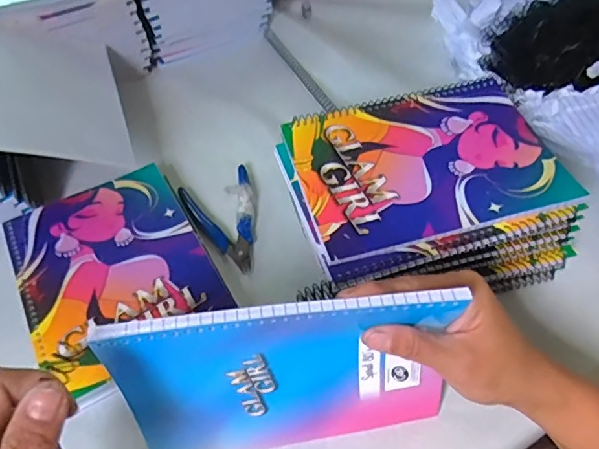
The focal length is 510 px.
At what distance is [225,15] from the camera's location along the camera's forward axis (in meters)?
0.64

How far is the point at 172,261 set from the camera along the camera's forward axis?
434 millimetres

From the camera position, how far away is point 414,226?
0.36 m

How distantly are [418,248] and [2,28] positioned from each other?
47.9 cm

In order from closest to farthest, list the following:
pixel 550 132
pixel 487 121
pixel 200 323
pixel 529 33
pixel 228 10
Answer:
pixel 200 323
pixel 487 121
pixel 550 132
pixel 529 33
pixel 228 10

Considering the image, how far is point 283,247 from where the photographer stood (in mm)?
460

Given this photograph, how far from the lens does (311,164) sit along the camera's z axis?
1.337 ft

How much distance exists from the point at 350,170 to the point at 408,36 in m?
0.34

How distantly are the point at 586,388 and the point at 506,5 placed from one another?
1.479 ft

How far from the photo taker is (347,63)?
2.098ft

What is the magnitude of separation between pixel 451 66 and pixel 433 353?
394mm

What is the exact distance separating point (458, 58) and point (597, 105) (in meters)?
0.18

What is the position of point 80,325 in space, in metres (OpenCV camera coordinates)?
(-0.170, 0.078, 0.401)

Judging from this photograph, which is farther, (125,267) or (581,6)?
(581,6)

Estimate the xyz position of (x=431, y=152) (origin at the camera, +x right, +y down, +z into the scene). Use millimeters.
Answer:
(105, -57, 408)

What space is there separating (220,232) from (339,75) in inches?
10.49

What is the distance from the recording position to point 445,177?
1.289ft

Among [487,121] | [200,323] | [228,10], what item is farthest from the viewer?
[228,10]

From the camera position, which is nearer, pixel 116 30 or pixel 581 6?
pixel 581 6

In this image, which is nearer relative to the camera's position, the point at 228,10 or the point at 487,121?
the point at 487,121

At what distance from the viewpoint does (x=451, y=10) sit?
0.65 meters

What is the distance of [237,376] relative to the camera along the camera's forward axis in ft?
1.01

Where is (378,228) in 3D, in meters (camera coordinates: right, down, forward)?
(0.056, 0.003, 0.366)
